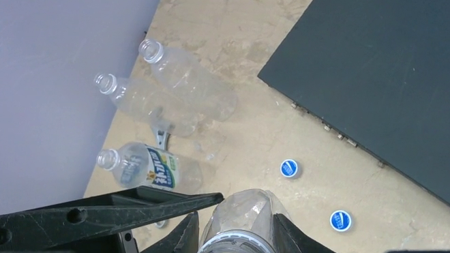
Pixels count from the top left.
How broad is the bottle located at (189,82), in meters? The width of the bottle located at (189,82) is 0.062 m.
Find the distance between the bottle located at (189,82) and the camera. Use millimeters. The bottle located at (189,82) has a depth from the camera of 454 mm.
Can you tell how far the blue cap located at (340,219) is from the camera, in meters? Along the camera's viewing axis, the blue cap located at (340,219) is 0.413 m out.
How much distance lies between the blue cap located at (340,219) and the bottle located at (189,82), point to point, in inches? A string stretched from the blue cap located at (340,219) to the bottle located at (189,82) would measure 11.8 in.
